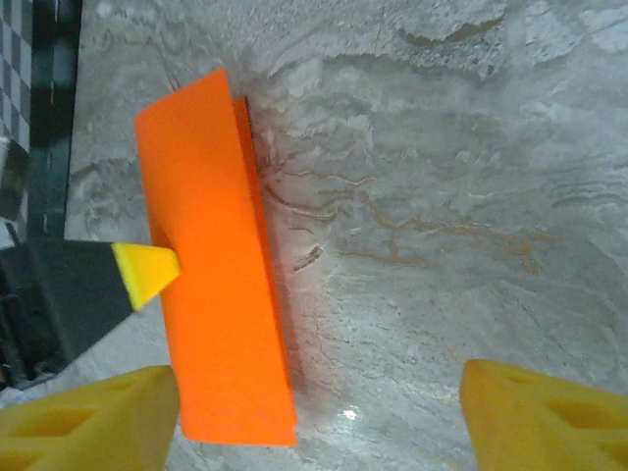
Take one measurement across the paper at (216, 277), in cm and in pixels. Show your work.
Actual size ≈ 20.4 cm
Edge pixels: (187, 86), (243, 444)
Apparent size = √((243 − 187)² + (444 − 86)²) = 362 px
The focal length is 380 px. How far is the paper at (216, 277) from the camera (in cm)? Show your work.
Depth = focal length × actual size / apparent size = 380 × 20.4 / 362 = 21.4 cm
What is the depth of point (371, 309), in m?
0.178
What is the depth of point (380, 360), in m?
0.177
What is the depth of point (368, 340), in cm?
18.1
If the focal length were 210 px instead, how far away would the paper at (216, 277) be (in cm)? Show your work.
Depth = focal length × actual size / apparent size = 210 × 20.4 / 362 = 11.8 cm
